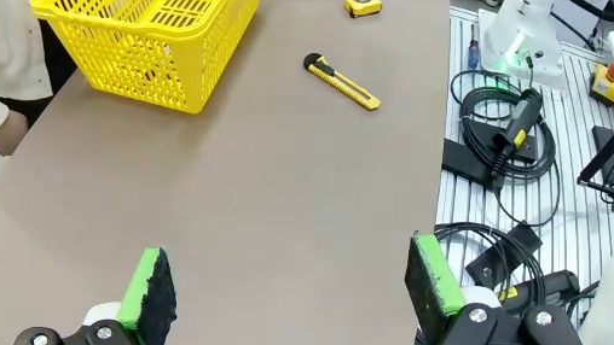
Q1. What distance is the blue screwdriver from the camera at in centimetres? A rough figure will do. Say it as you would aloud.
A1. Ninety-two centimetres

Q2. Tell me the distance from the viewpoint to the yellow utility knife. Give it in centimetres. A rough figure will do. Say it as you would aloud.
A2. Sixty-nine centimetres

